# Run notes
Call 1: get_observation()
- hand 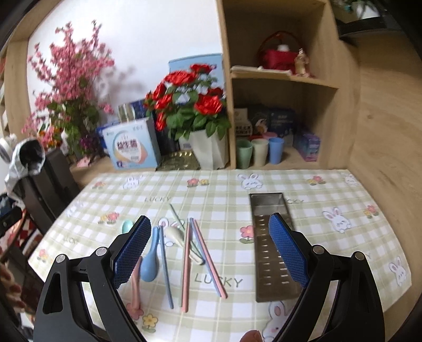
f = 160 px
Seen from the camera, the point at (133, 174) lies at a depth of 0.68 m.
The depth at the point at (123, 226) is 0.41 m.
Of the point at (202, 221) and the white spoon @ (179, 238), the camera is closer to the white spoon @ (179, 238).
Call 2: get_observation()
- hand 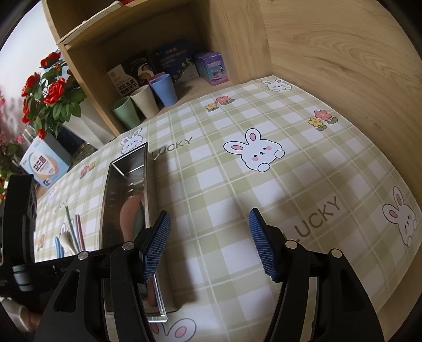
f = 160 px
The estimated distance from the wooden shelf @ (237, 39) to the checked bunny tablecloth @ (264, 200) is 0.44 m.
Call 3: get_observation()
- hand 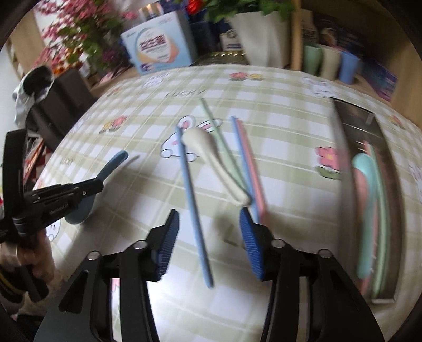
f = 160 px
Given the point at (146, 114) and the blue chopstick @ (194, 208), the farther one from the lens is the point at (146, 114).
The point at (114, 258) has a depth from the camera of 0.07 m.
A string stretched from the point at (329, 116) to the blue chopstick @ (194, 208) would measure 0.27 m.
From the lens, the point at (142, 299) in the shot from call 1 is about 0.23 m away.
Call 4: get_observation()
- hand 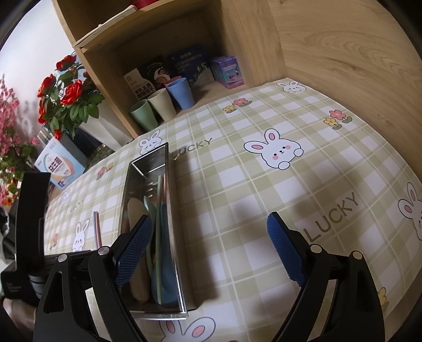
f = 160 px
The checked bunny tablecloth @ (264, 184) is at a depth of 0.22 m.
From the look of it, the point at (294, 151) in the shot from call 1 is 0.76 m from the camera.
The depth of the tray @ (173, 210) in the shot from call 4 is 0.20 m.
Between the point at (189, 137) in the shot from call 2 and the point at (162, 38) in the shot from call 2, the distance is 0.58 m.
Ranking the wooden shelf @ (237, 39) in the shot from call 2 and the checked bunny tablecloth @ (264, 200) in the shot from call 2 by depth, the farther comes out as the wooden shelf.
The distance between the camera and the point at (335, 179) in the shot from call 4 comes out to 0.18 m.
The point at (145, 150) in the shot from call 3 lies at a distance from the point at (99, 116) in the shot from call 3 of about 0.30 m.
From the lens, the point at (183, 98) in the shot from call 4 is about 0.51 m away.
